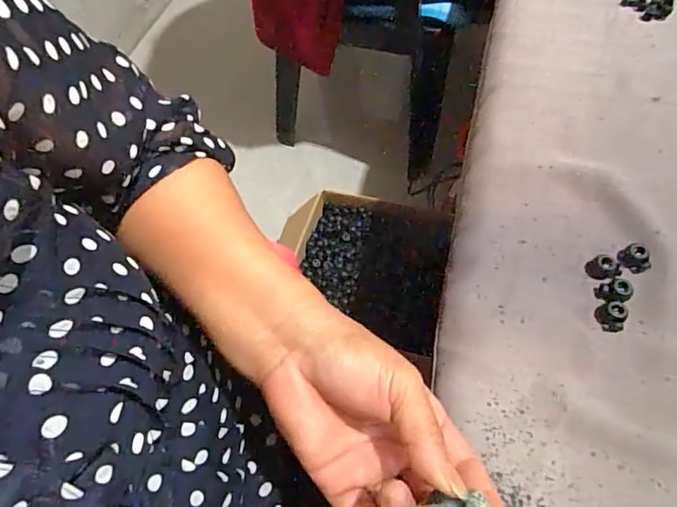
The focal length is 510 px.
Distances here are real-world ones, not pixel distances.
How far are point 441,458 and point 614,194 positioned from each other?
0.859 feet

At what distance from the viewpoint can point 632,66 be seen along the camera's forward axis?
1.528 feet

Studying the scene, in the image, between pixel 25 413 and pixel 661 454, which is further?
pixel 661 454

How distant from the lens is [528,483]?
29.3 centimetres

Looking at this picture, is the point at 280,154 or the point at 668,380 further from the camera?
the point at 280,154

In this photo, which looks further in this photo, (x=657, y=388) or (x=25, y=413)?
(x=657, y=388)

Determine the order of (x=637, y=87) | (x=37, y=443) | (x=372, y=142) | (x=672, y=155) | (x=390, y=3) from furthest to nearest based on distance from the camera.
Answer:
(x=372, y=142)
(x=390, y=3)
(x=637, y=87)
(x=672, y=155)
(x=37, y=443)

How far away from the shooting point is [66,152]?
240 mm

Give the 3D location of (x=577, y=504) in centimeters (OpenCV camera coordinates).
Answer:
(13.3, 14.0, 28.7)

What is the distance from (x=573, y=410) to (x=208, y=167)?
0.899 ft

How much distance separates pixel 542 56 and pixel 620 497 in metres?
0.367

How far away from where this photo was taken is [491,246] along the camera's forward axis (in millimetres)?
372

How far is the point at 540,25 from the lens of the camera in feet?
1.614

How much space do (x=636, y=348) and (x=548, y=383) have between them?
63mm

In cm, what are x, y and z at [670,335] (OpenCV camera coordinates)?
(21.3, 5.2, 33.0)

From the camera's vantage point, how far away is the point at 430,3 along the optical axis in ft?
2.777

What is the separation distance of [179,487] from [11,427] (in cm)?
10.8

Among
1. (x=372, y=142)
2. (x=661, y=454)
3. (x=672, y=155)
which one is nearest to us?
(x=661, y=454)

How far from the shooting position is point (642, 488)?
11.38 inches

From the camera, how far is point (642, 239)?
364mm

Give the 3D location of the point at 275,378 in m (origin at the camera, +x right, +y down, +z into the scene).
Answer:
(-0.032, 0.064, 0.264)

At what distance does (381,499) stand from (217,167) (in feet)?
0.739

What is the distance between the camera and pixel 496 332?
0.335m
